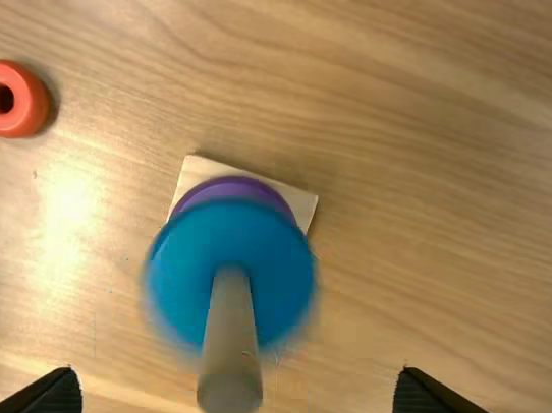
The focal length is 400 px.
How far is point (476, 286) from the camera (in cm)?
27.4
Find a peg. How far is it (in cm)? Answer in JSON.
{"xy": [230, 347], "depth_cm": 9.1}
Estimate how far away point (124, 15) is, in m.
0.23
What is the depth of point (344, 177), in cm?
25.5
